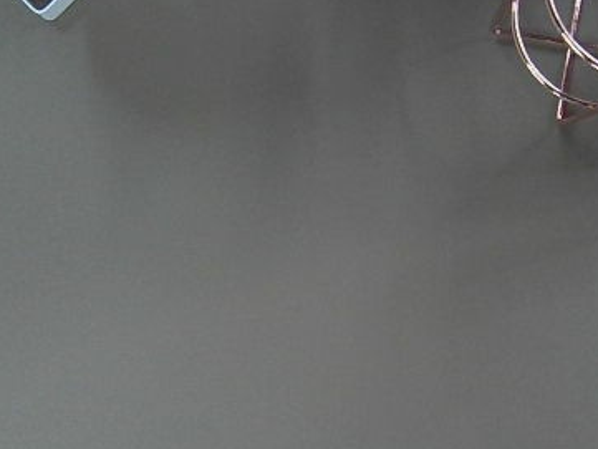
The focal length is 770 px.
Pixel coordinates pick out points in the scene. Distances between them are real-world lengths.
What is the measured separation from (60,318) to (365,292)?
166 millimetres

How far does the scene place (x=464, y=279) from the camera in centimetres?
40.7

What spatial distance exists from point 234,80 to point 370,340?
0.520 ft

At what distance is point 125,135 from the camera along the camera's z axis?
424 mm

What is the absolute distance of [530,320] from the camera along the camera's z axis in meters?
0.404

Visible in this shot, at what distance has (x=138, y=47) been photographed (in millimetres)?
424

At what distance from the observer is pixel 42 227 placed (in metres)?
0.427

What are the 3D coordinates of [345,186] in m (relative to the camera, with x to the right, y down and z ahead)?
(0.025, -0.021, 0.413)

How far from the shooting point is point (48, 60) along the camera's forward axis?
16.87 inches

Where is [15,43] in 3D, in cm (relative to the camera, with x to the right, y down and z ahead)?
(-15.6, -10.0, 43.0)

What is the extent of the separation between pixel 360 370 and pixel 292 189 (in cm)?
10.3

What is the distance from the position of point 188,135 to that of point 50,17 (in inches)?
3.96

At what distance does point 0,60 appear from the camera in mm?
431

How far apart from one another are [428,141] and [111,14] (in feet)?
0.614

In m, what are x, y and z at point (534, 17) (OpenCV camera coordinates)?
(0.126, -0.111, 0.407)

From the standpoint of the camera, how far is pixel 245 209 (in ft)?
1.370

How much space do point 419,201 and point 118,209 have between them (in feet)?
0.536

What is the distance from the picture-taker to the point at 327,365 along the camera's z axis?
1.352ft
